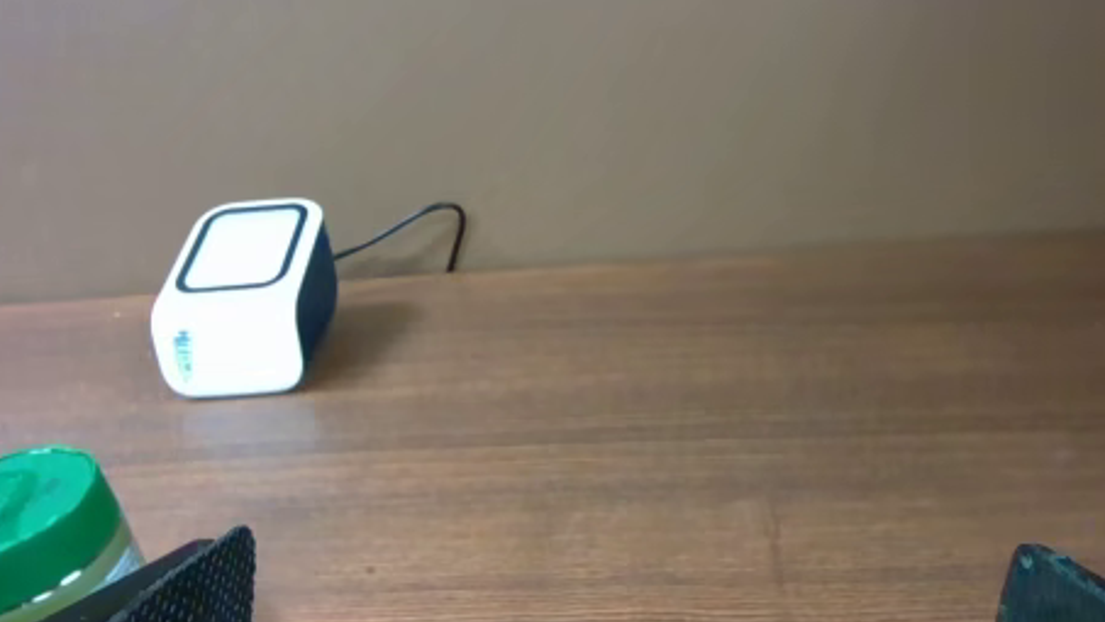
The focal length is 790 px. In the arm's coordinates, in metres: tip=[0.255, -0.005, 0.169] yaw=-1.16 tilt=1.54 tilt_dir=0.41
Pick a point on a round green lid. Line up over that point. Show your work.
Round green lid: pixel (10, 525)
Going straight down, the gripper lands: below the image
Offset right in the image ≈ -0.213 m
Offset up in the image ≈ 0.131 m
Image right, in the arm's axes = (cos(yaw), sin(yaw)) = (cos(-1.16), sin(-1.16)) = (0.399, -0.917)
Image up, in the arm's axes = (-sin(yaw), cos(yaw)) = (0.917, 0.399)
Move = offset right × image right + offset up × image up = -0.213 × (0.399, -0.917) + 0.131 × (0.917, 0.399) = (0.035, 0.248) m
Goal = tip + move = (0.255, -0.005) + (0.035, 0.248) = (0.290, 0.243) m
Length of the move = √(0.035² + 0.248²) = 0.250 m
Lined up before moving (within 0.02 m)? 0.250 ≥ 0.02, so no
